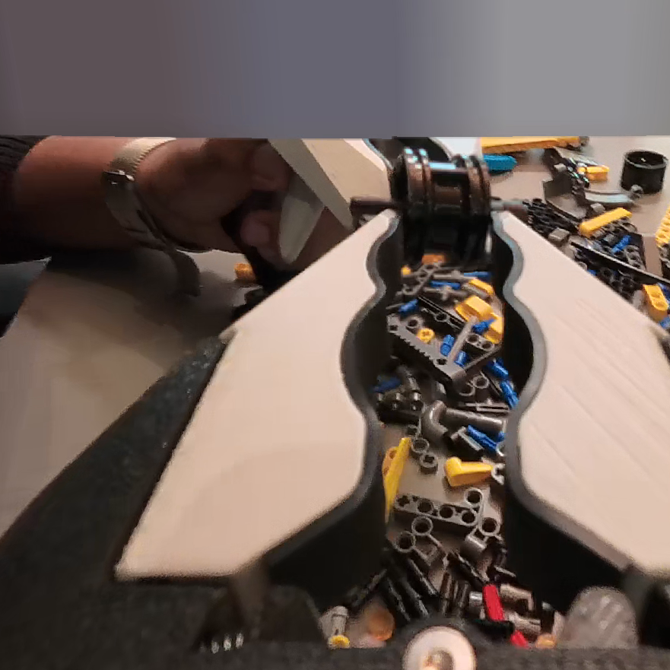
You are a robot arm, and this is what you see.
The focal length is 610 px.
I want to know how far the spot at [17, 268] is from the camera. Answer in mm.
The spot at [17, 268] has a depth from the camera of 470 millimeters.
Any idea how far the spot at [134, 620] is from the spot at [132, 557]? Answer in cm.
The distance separating the spot at [134, 620] and the spot at [132, 557] is roughly 0.7 centimeters.
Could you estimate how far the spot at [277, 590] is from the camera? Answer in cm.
Along the camera's viewing axis, the spot at [277, 590] is 6.7 centimeters out.
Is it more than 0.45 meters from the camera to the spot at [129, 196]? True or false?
false
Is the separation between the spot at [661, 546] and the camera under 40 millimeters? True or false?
false
